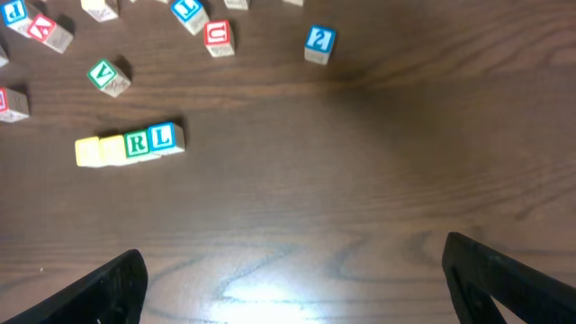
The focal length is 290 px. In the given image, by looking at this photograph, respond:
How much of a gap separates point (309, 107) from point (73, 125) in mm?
307

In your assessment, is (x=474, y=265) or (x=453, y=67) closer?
(x=474, y=265)

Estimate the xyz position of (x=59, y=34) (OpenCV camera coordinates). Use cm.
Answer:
(-29.1, -16.3, 37.3)

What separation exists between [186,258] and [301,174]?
0.562 ft

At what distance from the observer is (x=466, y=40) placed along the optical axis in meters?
0.364

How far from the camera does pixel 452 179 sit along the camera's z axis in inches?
13.52

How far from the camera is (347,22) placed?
0.374m

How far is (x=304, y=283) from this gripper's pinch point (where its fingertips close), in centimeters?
26.9

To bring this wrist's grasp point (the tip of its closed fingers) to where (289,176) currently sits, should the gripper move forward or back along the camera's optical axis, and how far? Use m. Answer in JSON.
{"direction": "forward", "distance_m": 0.260}

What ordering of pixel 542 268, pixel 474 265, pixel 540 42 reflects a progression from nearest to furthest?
pixel 474 265
pixel 542 268
pixel 540 42

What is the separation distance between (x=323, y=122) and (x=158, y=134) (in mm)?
196

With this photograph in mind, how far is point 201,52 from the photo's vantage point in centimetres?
37.9

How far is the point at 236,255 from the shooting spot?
1.141 ft

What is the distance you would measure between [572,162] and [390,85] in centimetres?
22.8

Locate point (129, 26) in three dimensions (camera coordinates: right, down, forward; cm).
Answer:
(-21.0, -18.0, 38.9)

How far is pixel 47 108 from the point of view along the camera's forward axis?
38.2 cm

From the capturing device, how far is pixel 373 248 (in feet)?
1.115

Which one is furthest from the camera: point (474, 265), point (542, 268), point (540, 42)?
point (540, 42)

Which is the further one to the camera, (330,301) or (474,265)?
(330,301)

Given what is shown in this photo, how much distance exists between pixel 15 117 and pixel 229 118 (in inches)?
10.92

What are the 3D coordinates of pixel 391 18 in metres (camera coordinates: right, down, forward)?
(0.135, -0.182, 0.371)

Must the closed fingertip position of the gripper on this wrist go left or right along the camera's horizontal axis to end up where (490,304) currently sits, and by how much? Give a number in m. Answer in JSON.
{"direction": "right", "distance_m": 0.058}

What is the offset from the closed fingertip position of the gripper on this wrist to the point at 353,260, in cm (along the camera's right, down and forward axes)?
(7.9, 8.2, 24.5)

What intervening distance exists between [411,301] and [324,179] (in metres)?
0.171

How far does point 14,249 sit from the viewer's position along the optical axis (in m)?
0.363

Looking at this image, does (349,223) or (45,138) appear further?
(45,138)

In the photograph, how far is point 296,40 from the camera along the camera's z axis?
1.228 feet
